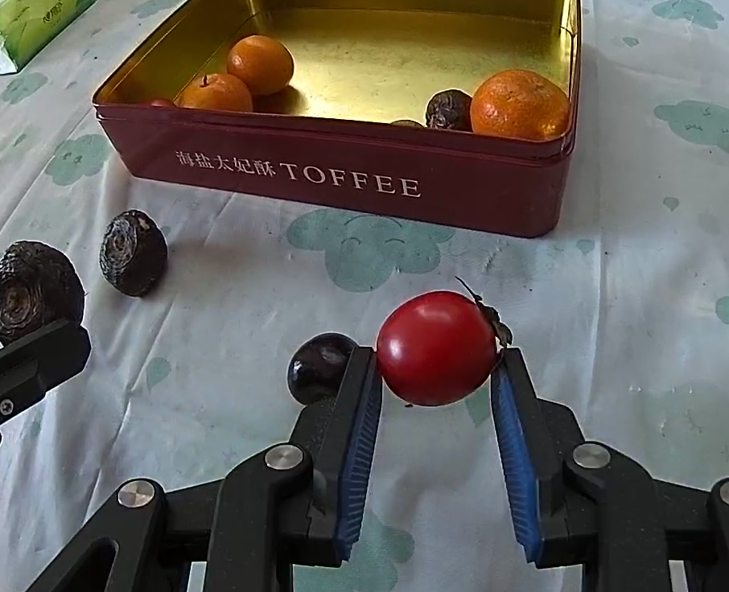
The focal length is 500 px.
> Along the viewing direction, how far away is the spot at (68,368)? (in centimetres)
about 13.7 centimetres
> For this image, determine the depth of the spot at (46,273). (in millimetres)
about 139 millimetres
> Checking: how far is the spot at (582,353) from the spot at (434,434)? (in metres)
about 0.060 metres
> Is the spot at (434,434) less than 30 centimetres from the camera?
yes
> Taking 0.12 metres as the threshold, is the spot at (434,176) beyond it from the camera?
yes
